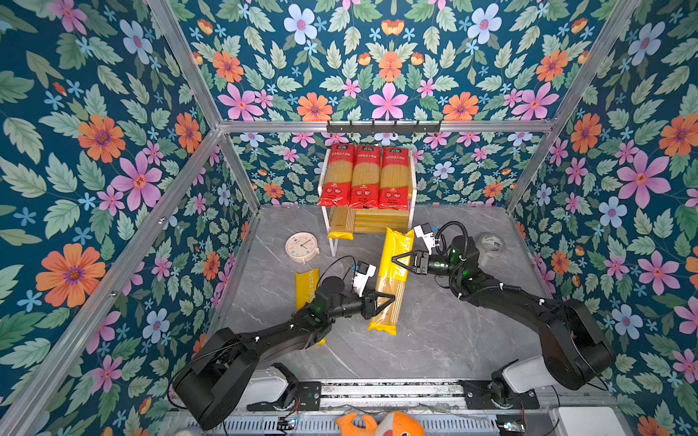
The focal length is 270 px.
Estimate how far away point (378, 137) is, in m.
1.007
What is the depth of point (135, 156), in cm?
64.5
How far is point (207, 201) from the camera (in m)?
0.936
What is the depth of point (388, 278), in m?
0.757
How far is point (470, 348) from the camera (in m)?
0.844
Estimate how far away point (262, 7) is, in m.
0.696
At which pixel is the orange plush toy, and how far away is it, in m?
(394, 423), 0.645 m
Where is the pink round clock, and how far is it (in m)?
(302, 246), 1.058 m
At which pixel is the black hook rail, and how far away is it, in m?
(351, 128), 0.936 m
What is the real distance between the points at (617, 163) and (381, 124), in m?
0.707
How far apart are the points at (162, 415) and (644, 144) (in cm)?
144.0
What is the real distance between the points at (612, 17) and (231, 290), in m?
1.451
